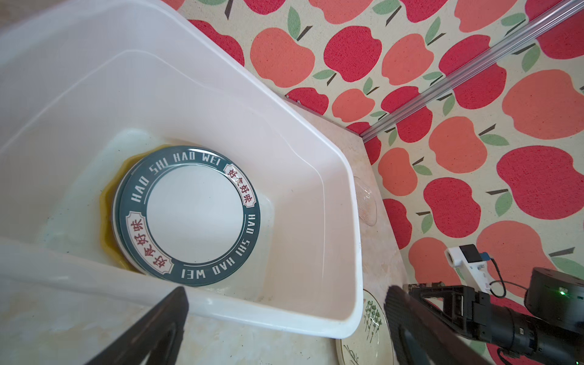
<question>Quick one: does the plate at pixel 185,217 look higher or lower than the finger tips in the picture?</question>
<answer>higher</answer>
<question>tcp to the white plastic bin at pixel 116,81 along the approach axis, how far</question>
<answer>18 centimeters</answer>
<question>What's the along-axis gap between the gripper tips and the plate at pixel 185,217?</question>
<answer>16 centimeters</answer>
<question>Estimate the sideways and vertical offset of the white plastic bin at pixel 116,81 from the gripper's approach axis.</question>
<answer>left by 18 centimeters and up by 8 centimeters</answer>
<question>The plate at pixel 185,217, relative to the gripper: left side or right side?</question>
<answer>left</answer>
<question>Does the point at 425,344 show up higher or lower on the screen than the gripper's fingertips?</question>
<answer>lower</answer>
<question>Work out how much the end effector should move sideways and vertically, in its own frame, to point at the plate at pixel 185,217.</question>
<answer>left by 14 centimeters and down by 8 centimeters</answer>
